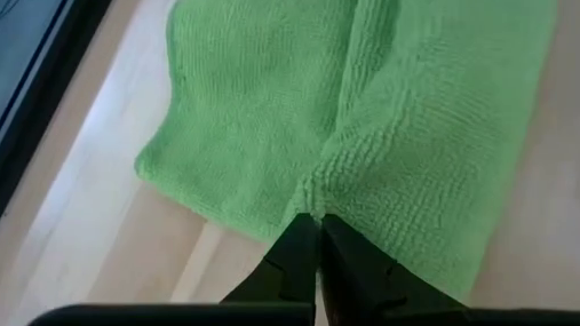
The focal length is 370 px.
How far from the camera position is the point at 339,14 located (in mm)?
153

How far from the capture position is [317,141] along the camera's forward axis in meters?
0.141

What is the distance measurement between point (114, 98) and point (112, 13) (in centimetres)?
6.3

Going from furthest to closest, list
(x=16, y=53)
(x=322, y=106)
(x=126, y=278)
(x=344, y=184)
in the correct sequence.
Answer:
(x=16, y=53)
(x=126, y=278)
(x=322, y=106)
(x=344, y=184)

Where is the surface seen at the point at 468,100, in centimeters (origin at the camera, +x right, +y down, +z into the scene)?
(5.4, -1.9, 11.2)

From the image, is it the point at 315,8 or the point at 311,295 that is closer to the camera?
the point at 311,295

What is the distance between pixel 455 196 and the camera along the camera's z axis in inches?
4.28

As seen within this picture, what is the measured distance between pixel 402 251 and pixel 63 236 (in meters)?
0.182

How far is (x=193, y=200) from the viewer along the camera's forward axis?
16.3cm

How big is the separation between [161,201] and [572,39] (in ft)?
0.580

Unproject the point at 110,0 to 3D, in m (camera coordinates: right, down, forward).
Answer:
(-0.114, -0.103, 0.235)

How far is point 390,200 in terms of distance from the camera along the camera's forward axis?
107mm

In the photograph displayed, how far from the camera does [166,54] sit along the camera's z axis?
0.203 metres

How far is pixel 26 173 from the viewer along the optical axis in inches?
8.88

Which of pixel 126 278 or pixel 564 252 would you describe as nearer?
pixel 564 252

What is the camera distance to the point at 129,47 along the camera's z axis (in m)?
0.217

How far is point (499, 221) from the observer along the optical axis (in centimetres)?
12.1

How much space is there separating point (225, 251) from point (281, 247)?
0.083 meters

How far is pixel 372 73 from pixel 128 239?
13.7cm

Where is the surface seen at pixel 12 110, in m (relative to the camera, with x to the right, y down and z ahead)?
(-0.167, -0.032, 0.219)

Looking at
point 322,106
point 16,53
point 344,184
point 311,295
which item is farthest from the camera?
point 16,53

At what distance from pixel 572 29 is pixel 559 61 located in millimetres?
12
